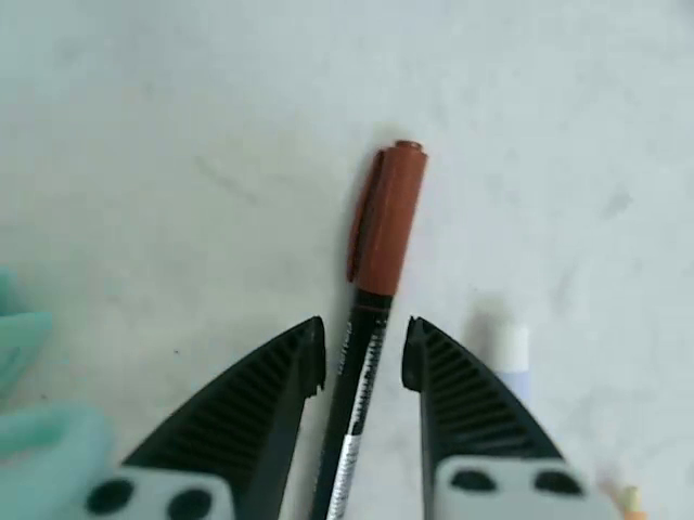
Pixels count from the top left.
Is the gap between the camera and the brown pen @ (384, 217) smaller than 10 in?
yes
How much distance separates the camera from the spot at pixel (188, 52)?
Estimated at 145 mm.
